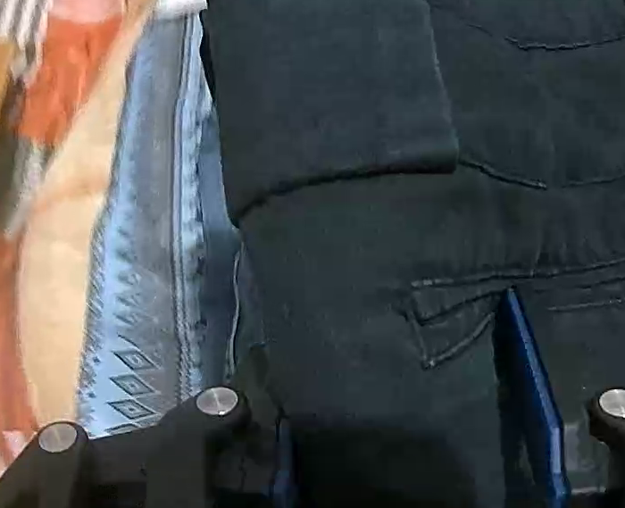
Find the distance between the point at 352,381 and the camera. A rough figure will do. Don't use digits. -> Ninety-eight millimetres.
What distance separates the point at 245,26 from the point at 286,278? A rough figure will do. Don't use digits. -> Sixty-one millimetres.
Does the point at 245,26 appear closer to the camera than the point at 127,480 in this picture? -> No.
